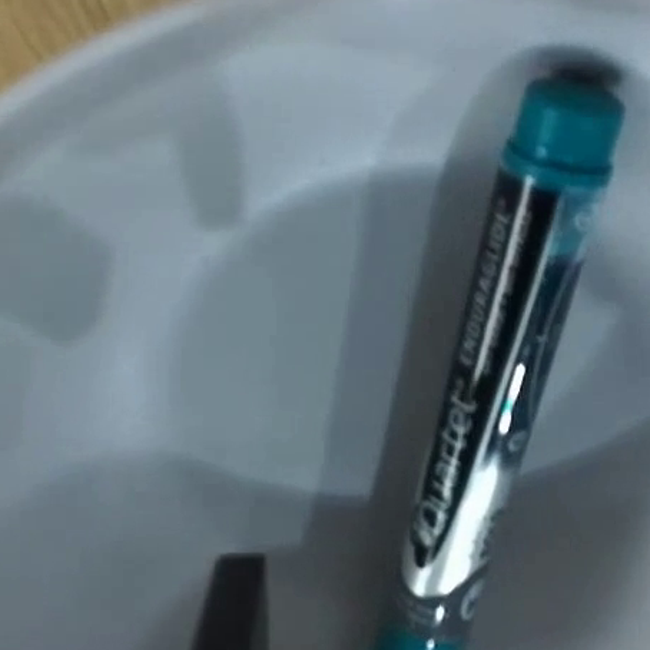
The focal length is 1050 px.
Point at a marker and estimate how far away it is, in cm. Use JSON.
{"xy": [560, 148], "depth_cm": 14.5}
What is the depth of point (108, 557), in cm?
19.2
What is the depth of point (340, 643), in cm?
21.8
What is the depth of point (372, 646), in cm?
21.8
